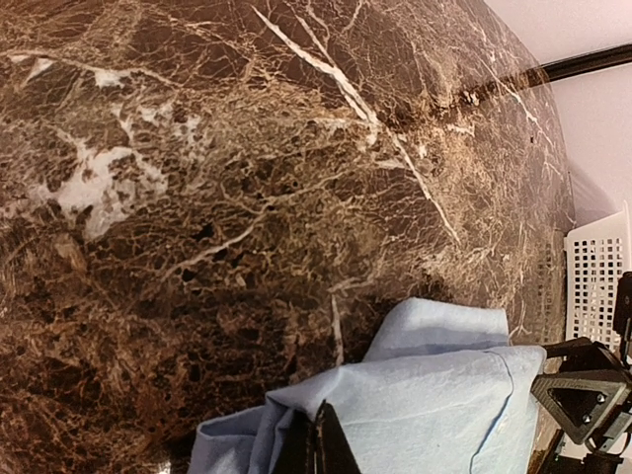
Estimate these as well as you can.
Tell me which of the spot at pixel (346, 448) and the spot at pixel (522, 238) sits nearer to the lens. The spot at pixel (346, 448)
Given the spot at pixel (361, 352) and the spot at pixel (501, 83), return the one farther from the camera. The spot at pixel (501, 83)
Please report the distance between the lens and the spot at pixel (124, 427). 8.2 centimetres
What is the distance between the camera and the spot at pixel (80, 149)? 8.0 centimetres
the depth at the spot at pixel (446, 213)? 18.8 centimetres
